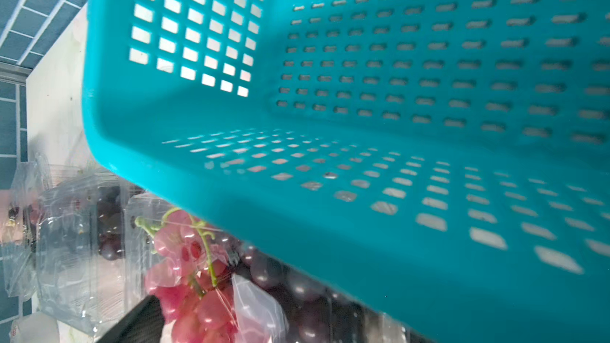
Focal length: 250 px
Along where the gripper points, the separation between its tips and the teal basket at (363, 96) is 9 centimeters.
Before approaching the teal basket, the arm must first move 5 centimeters right and 5 centimeters up.
